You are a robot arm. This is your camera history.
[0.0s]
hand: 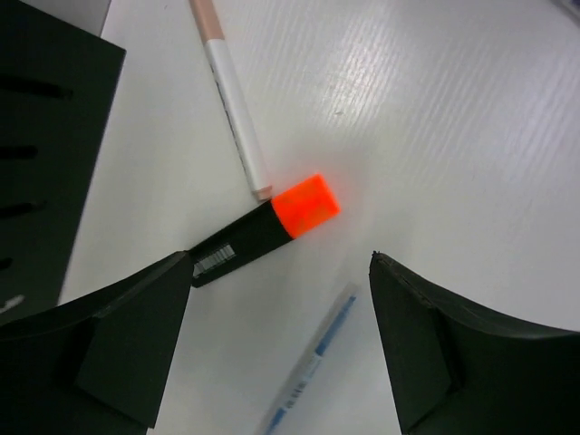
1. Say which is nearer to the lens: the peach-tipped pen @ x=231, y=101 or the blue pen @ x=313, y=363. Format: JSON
{"estimate": "peach-tipped pen"}
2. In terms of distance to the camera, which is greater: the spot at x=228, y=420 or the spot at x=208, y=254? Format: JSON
{"estimate": "spot at x=228, y=420"}
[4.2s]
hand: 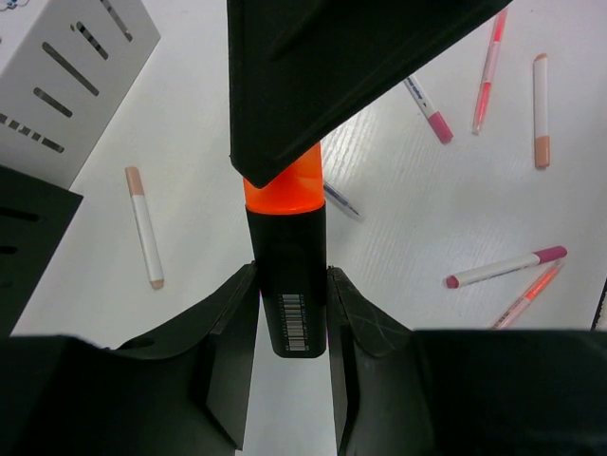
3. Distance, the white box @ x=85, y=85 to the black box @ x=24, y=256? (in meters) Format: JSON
{"estimate_m": 0.161}
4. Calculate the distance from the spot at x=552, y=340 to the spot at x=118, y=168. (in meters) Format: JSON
{"estimate_m": 0.409}
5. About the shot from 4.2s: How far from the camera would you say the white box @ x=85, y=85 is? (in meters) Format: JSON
{"estimate_m": 0.327}
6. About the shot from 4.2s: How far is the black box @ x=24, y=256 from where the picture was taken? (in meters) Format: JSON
{"estimate_m": 0.325}
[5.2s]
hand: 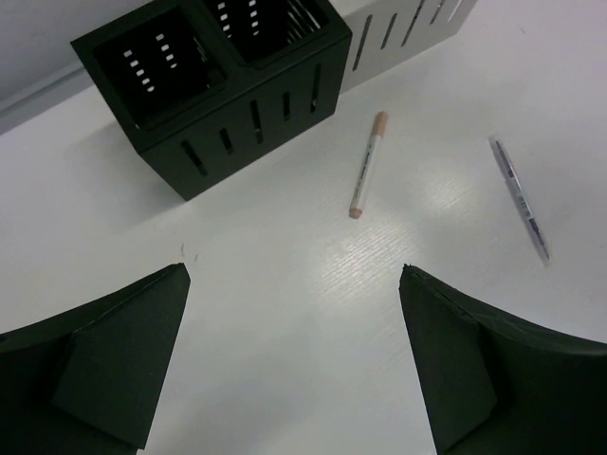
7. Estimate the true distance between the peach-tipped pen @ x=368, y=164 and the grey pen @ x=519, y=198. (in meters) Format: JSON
{"estimate_m": 0.170}
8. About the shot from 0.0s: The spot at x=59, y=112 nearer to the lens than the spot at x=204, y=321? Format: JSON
{"estimate": true}
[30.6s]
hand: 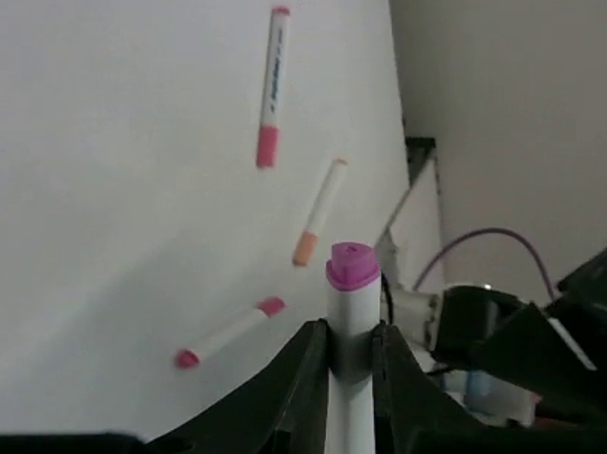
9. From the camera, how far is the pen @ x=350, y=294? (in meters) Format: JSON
{"estimate_m": 0.134}
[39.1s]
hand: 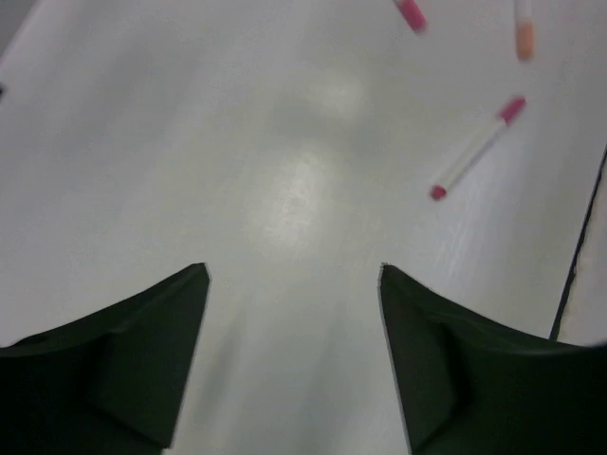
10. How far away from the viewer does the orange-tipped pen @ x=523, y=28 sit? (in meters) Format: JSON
{"estimate_m": 0.347}
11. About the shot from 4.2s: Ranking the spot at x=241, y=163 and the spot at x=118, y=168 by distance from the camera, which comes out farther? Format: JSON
{"estimate": "spot at x=118, y=168"}
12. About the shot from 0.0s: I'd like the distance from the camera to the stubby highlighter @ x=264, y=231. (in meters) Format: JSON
{"estimate_m": 0.207}
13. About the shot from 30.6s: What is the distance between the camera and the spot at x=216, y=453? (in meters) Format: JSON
{"estimate_m": 0.067}
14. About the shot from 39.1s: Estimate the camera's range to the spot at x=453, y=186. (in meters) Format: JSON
{"estimate_m": 0.328}
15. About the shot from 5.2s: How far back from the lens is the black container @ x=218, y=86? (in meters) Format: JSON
{"estimate_m": 0.274}
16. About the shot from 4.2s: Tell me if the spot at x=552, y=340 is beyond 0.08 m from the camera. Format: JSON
{"estimate": false}
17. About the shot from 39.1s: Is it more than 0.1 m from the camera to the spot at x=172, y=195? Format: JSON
{"estimate": true}
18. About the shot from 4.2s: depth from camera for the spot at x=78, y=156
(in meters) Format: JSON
{"estimate_m": 0.361}
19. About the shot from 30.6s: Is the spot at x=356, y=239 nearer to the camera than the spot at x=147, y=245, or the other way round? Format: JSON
{"estimate": "spot at x=147, y=245"}
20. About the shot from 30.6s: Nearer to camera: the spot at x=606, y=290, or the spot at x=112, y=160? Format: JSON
{"estimate": "spot at x=606, y=290"}
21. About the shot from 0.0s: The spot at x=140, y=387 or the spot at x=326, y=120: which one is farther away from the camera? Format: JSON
{"estimate": "spot at x=326, y=120"}
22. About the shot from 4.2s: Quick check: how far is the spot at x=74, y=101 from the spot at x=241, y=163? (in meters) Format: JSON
{"estimate_m": 0.304}
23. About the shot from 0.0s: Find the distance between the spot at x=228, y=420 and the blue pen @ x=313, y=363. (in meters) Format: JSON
{"estimate_m": 0.078}
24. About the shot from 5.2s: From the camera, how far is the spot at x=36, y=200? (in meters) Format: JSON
{"estimate_m": 0.382}
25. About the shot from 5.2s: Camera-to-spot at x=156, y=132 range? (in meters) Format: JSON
{"estimate_m": 0.266}
